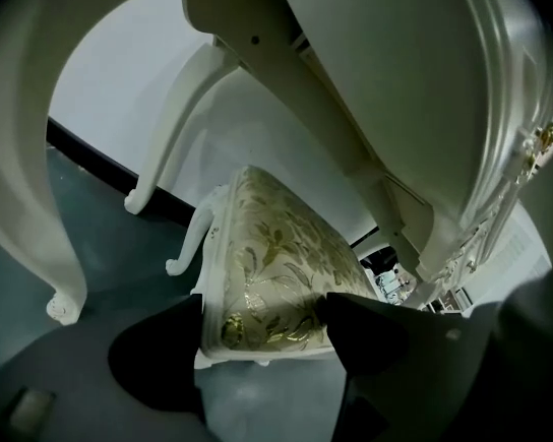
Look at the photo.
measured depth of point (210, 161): 43.6 cm
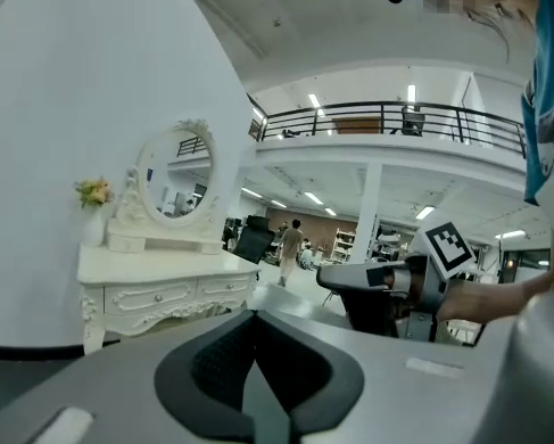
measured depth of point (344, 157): 277.5 cm
